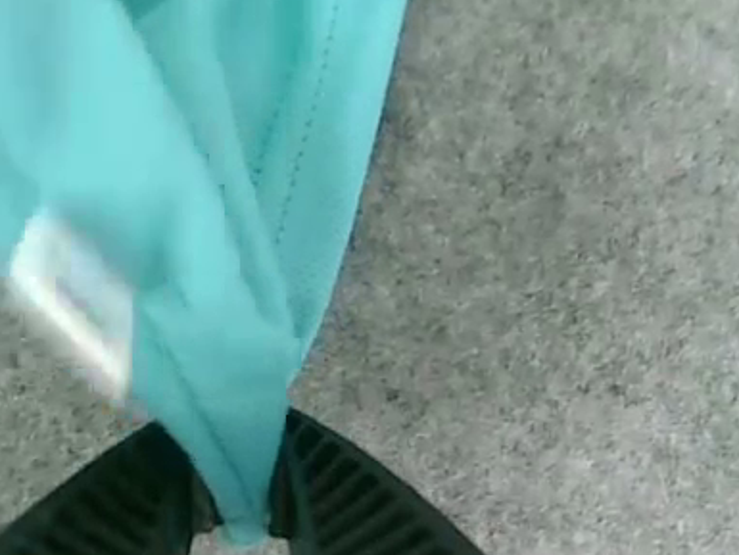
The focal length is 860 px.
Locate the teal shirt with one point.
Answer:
(192,144)

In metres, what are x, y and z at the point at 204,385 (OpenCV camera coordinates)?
(-0.024, 0.016, 0.125)

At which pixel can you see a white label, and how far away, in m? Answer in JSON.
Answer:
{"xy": [71, 304], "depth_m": 0.119}

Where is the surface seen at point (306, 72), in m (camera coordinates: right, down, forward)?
(-0.011, -0.036, 0.150)

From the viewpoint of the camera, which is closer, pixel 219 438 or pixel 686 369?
pixel 219 438

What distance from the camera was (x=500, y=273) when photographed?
0.189 meters

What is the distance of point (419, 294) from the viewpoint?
183 mm

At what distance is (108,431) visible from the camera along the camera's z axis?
16.6cm

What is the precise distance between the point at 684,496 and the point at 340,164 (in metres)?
0.131

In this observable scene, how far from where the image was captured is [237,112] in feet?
0.491

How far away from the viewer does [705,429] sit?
0.220 metres

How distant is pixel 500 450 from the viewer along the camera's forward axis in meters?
0.200

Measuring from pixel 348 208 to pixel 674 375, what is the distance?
0.331 ft

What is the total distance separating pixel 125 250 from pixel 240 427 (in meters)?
0.031

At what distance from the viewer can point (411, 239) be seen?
18.0cm

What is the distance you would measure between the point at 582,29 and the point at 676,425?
0.323 feet

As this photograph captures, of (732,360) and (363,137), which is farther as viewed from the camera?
(732,360)

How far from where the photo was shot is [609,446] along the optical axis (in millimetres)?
211

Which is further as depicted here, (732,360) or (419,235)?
(732,360)
